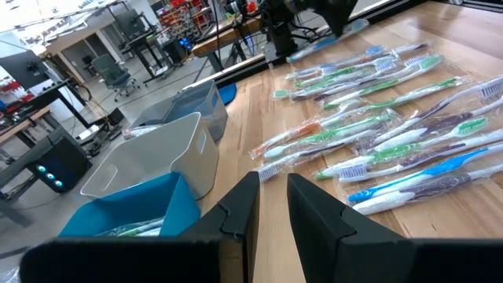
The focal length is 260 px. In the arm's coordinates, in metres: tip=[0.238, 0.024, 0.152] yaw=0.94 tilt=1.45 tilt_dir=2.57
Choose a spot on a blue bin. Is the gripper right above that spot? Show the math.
Blue bin: pixel (159, 197)
Going straight down, the gripper lands: below the image
Gap right in the image ≈ -0.200 m
Gap up in the image ≈ 0.197 m
Image right, in the arm's axes = (cos(yaw), sin(yaw)) = (cos(0.94), sin(0.94)) = (0.590, 0.808)
Image up, in the arm's axes = (-sin(yaw), cos(yaw)) = (-0.808, 0.590)
Move = gap right × image right + gap up × image up = -0.200 × (0.590, 0.808) + 0.197 × (-0.808, 0.590) = (-0.277, -0.045) m
Target = tip + move = (0.238, 0.024) + (-0.277, -0.045) = (-0.039, -0.021) m
Distance to move = √((-0.277)² + (-0.045)²) = 0.281 m
Lined up (within 0.02 m)? 0.281 ≥ 0.02, so no
